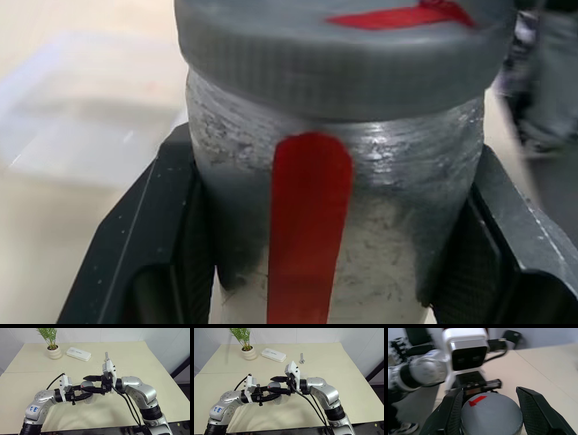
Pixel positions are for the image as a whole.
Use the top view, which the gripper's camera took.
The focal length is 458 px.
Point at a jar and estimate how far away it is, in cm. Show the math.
Pixel: (332, 261)
Edges: (194, 153), (479, 153)
Size in pixels = 479 - 194 = 285 px
Actual size ≈ 4.1 cm
Depth = focal length · actual size / size in pixels = 458 · 4.1 / 285 = 6.6 cm
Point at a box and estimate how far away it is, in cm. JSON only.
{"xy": [83, 110], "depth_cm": 29.4}
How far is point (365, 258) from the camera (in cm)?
6.3
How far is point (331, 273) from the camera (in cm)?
6.4
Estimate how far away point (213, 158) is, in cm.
6.5
